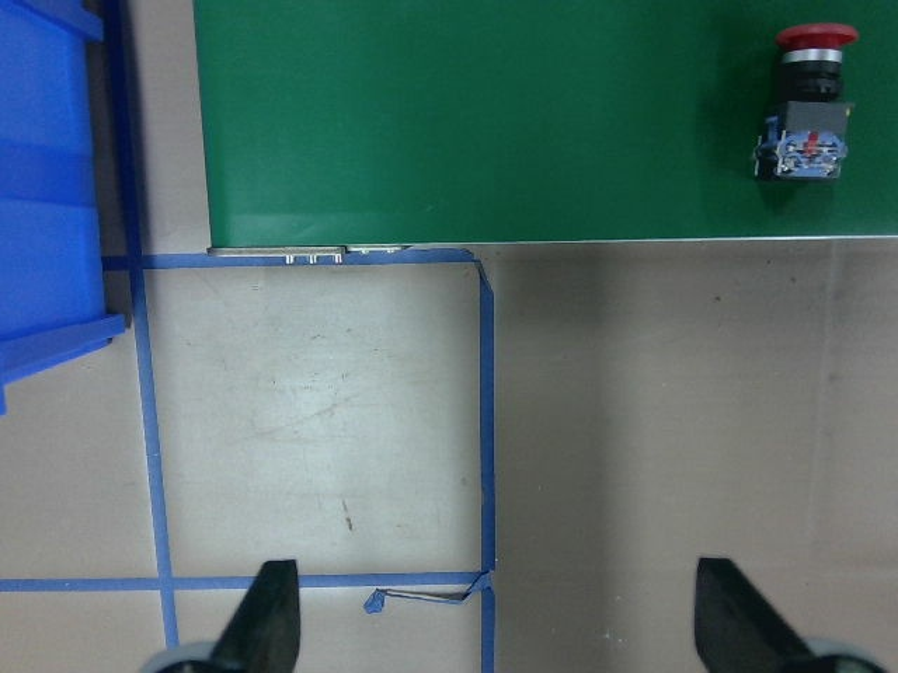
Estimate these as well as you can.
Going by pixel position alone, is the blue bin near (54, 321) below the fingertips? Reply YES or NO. NO
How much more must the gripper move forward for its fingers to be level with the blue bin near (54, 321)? 9.0 inches
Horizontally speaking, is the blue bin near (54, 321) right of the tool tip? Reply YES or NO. NO
